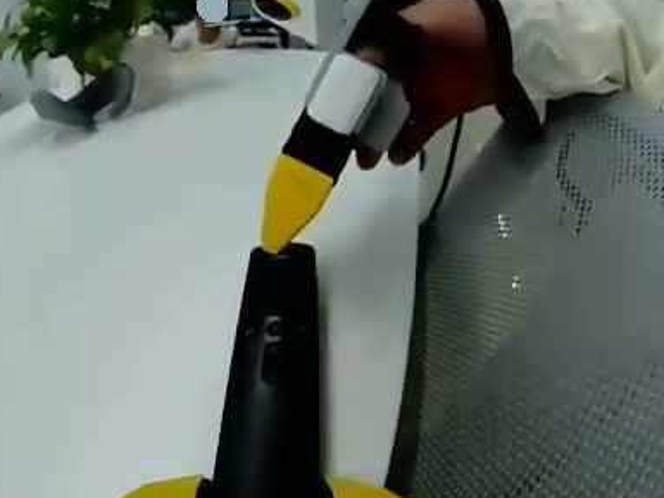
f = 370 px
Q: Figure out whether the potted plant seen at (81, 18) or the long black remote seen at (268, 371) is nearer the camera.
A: The long black remote is nearer.
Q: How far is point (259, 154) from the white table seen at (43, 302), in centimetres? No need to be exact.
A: Roughly 24 centimetres in a straight line.
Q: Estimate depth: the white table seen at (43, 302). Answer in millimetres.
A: Depth: 166 millimetres.
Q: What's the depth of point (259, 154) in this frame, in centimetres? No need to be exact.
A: Around 35 centimetres.
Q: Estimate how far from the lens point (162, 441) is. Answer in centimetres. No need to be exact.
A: Point (162, 441) sits about 12 centimetres away.
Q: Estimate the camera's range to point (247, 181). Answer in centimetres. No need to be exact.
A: 30 centimetres.
